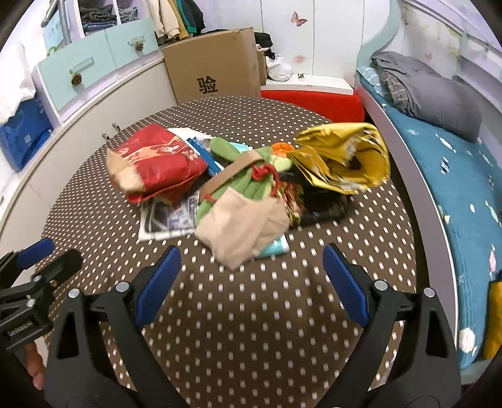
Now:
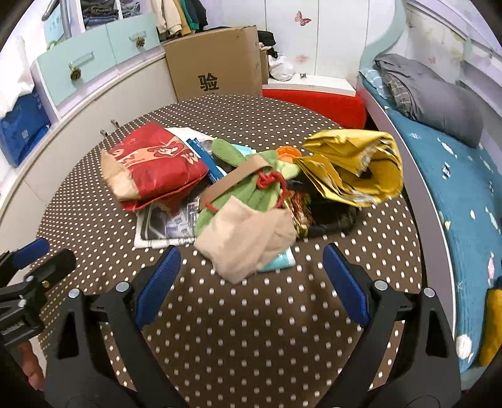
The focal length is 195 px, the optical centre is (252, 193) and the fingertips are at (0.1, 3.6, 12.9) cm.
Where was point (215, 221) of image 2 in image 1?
[213, 211]
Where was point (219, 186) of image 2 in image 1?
[217, 179]
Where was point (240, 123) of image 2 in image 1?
[237, 123]
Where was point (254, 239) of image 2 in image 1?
[250, 226]
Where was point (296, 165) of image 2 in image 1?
[289, 159]
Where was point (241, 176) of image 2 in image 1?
[237, 169]
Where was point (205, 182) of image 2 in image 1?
[204, 177]
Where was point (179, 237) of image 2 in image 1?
[181, 228]
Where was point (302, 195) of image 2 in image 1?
[295, 185]
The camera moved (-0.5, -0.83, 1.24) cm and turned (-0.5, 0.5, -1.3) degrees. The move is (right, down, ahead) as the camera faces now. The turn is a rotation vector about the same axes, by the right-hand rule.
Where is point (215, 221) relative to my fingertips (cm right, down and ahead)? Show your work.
Match in image 1: (213, 211)
Lens distortion: small
Corrected for the turn = (213, 211) rotated by (0.5, -0.5, 1.3) degrees = (211, 208)
Parallax in y = 208 - 221 = -13 px
Pixels from centre = 208 - 193 = 15 px
Depth = (focal length * move down - pixels from centre * move ahead) / parallax = (195 * (-0.83) - 15 * 1.24) / (-13) = (-161.85 - 18.6) / (-13) = -180.45 / (-13) = 13.9 cm
Right of the camera = (x - centre x) * depth / focal length = (215 - 252) * 13.9 / 195 = -2.6 cm
Down from the camera = (y - centre y) * depth / focal length = (221 - 193) * 13.9 / 195 = 2.0 cm
From the fingertips = (right, down, depth) - fingertips = (-2.6, 2.0, 13.9) - (0.1, 3.6, 12.9) = (-2.7, -1.6, 1.0) cm
Between the fingers? maybe
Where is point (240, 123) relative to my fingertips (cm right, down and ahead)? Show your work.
Match in image 1: (237, 123)
Lens distortion: small
Corrected for the turn = (237, 123) rotated by (0.5, -0.5, 1.3) degrees = (237, 121)
Parallax in x = 237 - 240 = -3 px, too small to triangulate
Depth: about 27.5 cm
Right of the camera: about -1.8 cm
Down from the camera: about -10.4 cm
From the fingertips = (right, down, depth) - fingertips = (-1.8, -10.4, 27.5) - (0.1, 3.6, 12.9) = (-1.9, -14.0, 14.6) cm
Between the fingers? no
